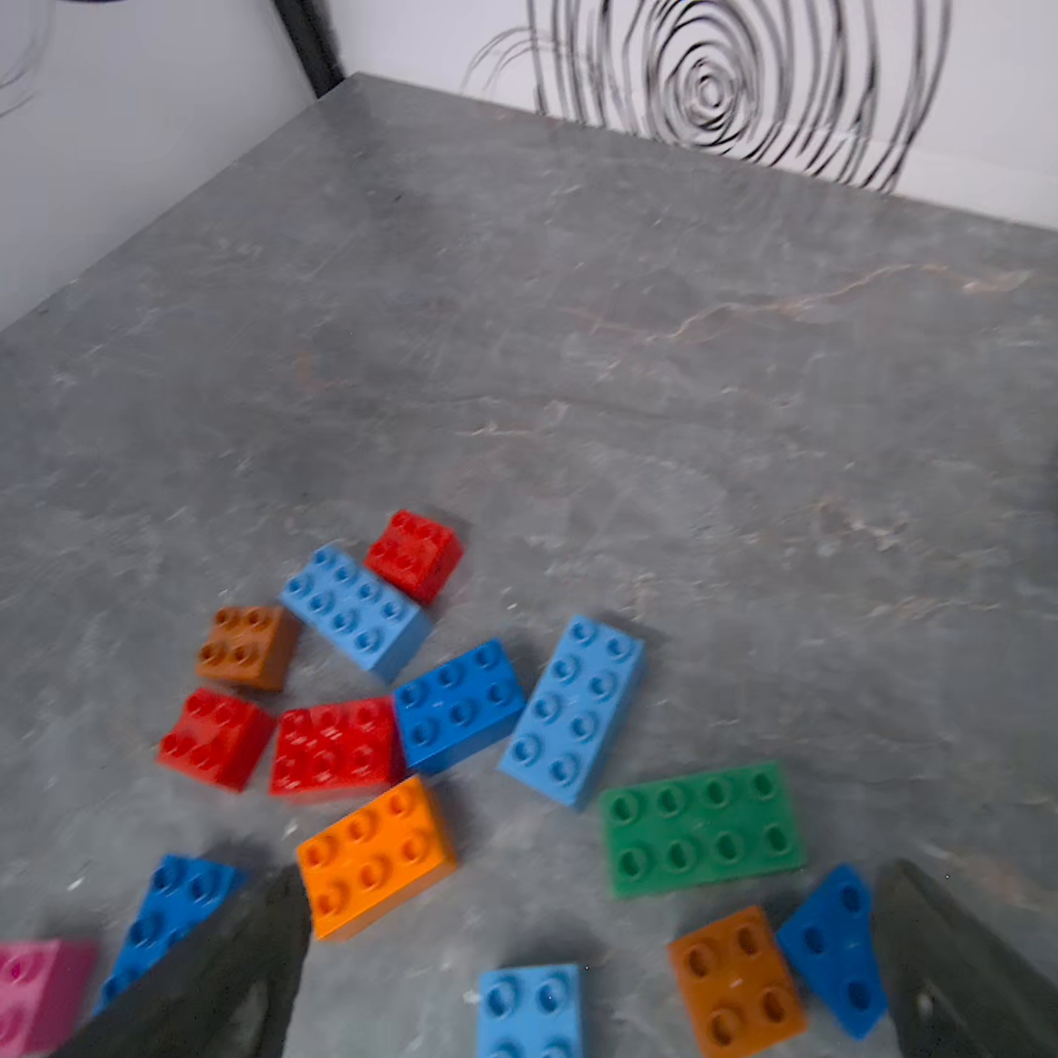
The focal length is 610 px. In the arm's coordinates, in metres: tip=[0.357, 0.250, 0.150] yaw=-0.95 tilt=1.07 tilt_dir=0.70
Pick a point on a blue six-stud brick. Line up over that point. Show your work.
Blue six-stud brick: pixel (460, 709)
Going straight down, the gripper lands at: (646, 950)
Error right in the image ≈ -0.069 m
Error up in the image ≈ 0.075 m
Image right, in the arm's axes = (cos(yaw), sin(yaw)) = (cos(-0.95), sin(-0.95)) = (0.582, -0.813)
Image up, in the arm's axes = (-sin(yaw), cos(yaw)) = (0.813, 0.582)
Move = error right × image right + error up × image up = -0.069 × (0.582, -0.813) + 0.075 × (0.813, 0.582) = (0.021, 0.100) m
New position = tip + move = (0.357, 0.250) + (0.021, 0.100) = (0.378, 0.350) m
Length of the move = √(0.021² + 0.100²) = 0.102 m
Lined up before the move (within 0.02 m)? 0.102 ≥ 0.02, so no
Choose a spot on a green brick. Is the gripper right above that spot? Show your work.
Green brick: pixel (709, 826)
Going straight down, the gripper lands at: (646, 950)
Error right in the image ≈ 0.023 m
Error up in the image ≈ 0.033 m
Image right, in the arm's axes = (cos(yaw), sin(yaw)) = (cos(-0.95), sin(-0.95)) = (0.582, -0.813)
Image up, in the arm's axes = (-sin(yaw), cos(yaw)) = (0.813, 0.582)
Move = error right × image right + error up × image up = 0.023 × (0.582, -0.813) + 0.033 × (0.813, 0.582) = (0.040, 0.001) m
New position = tip + move = (0.357, 0.250) + (0.040, 0.001) = (0.397, 0.251) m
Length of the move = √(0.040² + 0.001²) = 0.040 m
Lined up (within 0.02 m)? 0.040 ≥ 0.02, so no
